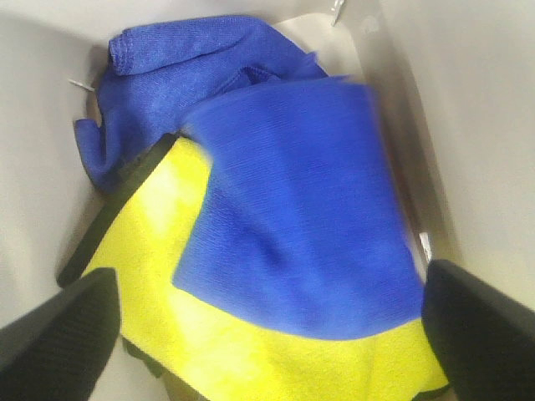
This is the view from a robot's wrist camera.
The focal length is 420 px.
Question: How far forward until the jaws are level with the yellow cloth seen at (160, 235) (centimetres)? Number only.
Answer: 13.6

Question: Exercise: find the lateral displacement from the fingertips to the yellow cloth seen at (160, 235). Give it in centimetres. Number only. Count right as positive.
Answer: -6.5

